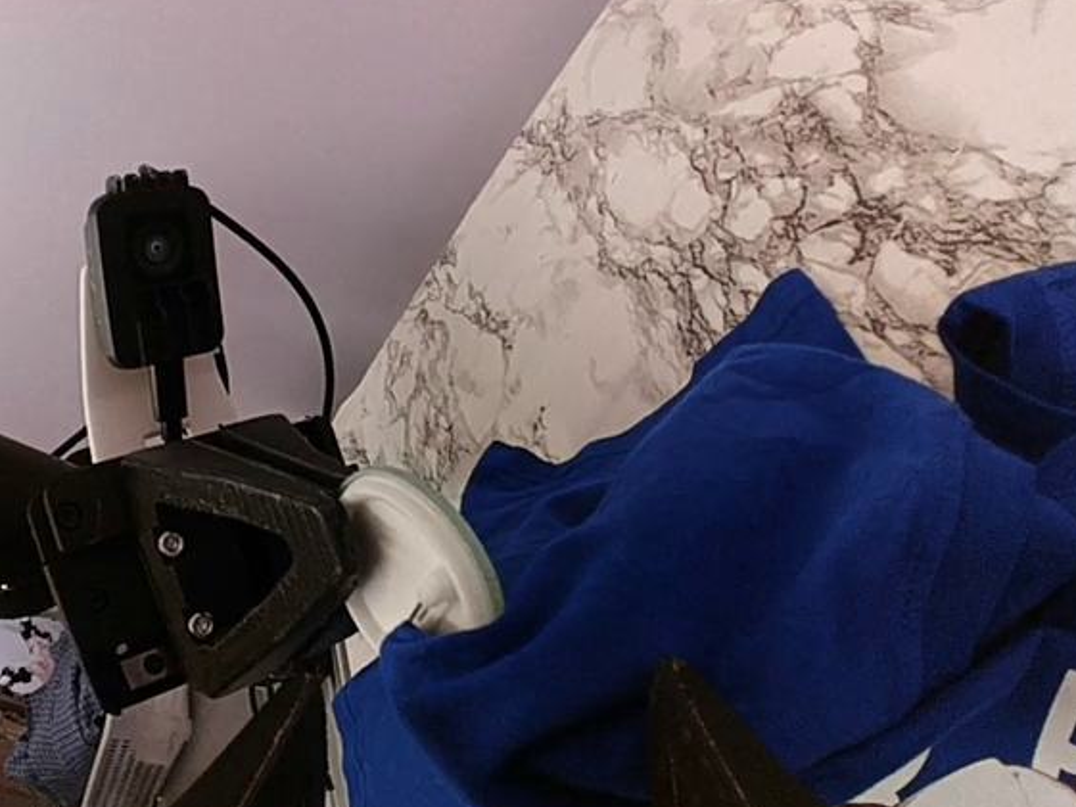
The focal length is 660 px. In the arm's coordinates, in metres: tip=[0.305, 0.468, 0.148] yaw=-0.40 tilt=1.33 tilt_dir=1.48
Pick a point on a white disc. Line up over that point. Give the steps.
White disc: pixel (426, 572)
Going straight down, the gripper lands at: (481, 705)
Gap right in the picture ≈ 0.000 m
Gap up in the picture ≈ 0.021 m
Picture right, in the arm's axes = (cos(yaw), sin(yaw)) = (cos(-0.40), sin(-0.40)) = (0.921, -0.389)
Picture up, in the arm's axes = (-sin(yaw), cos(yaw)) = (0.389, 0.921)
Move = gap right × picture right + gap up × picture up = 0.000 × (0.921, -0.389) + 0.021 × (0.389, 0.921) = (0.008, 0.019) m
New position = tip + move = (0.305, 0.468) + (0.008, 0.019) = (0.313, 0.487) m
Length of the move = √(0.008² + 0.019²) = 0.021 m
Already lined up (within 0.02 m)? 0.021 ≥ 0.02, so no
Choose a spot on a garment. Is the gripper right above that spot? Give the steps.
Garment: pixel (816, 530)
Going straight down, the gripper lands at: (481, 705)
Gap right in the picture ≈ 0.041 m
Gap up in the picture ≈ 0.025 m
Picture right, in the arm's axes = (cos(yaw), sin(yaw)) = (cos(-0.40), sin(-0.40)) = (0.921, -0.389)
Picture up, in the arm's axes = (-sin(yaw), cos(yaw)) = (0.389, 0.921)
Move = gap right × picture right + gap up × picture up = 0.041 × (0.921, -0.389) + 0.025 × (0.389, 0.921) = (0.047, 0.007) m
New position = tip + move = (0.305, 0.468) + (0.047, 0.007) = (0.352, 0.475) m
Length of the move = √(0.047² + 0.007²) = 0.048 m
Lined up (within 0.02 m)? 0.048 ≥ 0.02, so no
